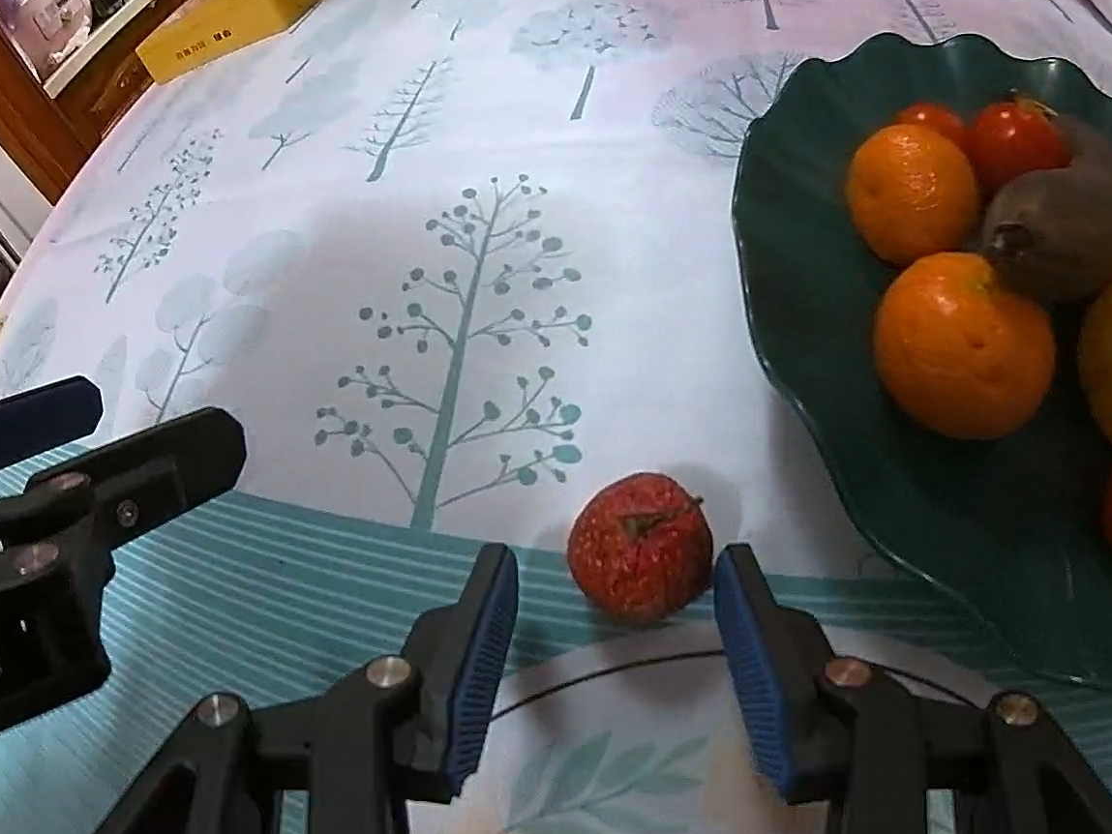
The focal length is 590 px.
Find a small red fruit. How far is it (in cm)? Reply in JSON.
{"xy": [640, 550], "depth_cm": 10.8}
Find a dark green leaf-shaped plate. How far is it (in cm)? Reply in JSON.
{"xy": [1024, 561], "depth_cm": 10.7}
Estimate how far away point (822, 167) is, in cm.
16.0
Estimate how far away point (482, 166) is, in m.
0.202
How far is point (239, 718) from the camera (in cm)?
6.0
